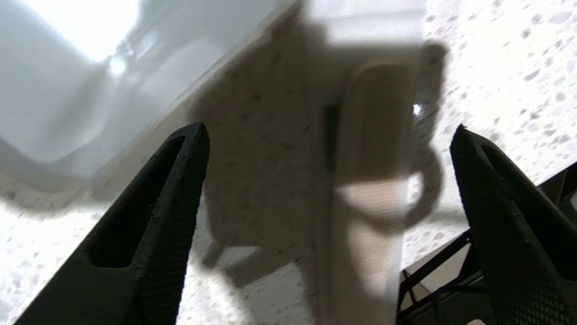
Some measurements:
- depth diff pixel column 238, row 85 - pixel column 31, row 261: -41 mm
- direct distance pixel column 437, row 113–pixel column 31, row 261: 186 mm
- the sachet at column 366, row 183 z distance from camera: 178 mm
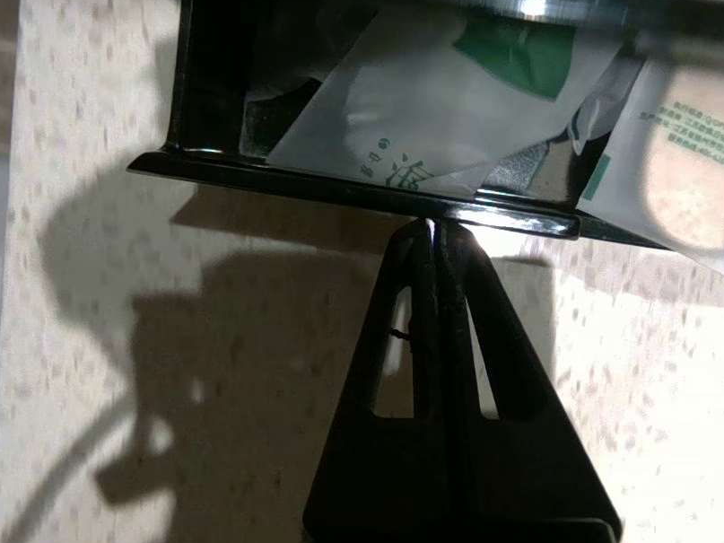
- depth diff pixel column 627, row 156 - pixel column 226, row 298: -48 mm
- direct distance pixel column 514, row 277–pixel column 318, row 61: 81 mm
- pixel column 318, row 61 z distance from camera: 142 mm
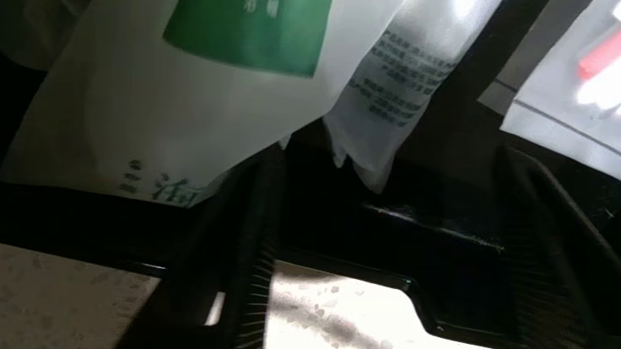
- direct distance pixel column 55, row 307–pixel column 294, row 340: 80 mm
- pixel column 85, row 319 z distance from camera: 175 mm
